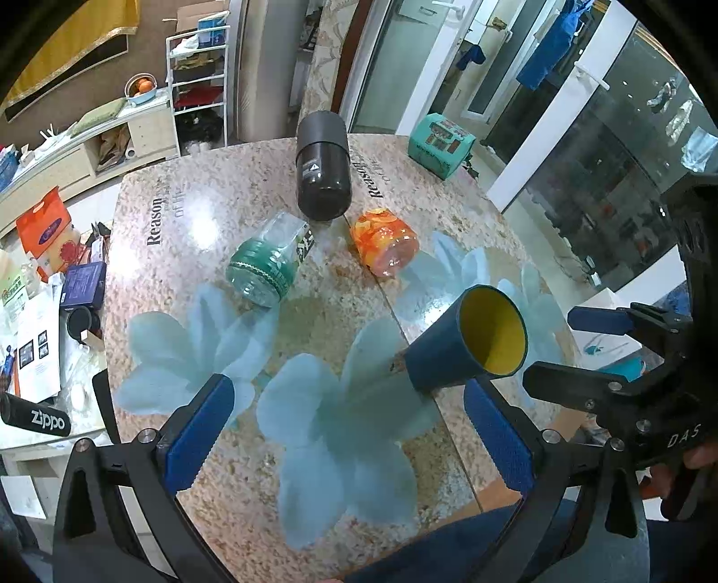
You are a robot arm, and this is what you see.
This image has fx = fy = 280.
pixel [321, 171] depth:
29.3 cm
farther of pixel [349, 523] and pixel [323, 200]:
pixel [323, 200]
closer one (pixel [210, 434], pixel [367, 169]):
pixel [210, 434]
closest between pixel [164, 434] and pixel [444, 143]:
pixel [164, 434]
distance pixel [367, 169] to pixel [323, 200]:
16.6 cm
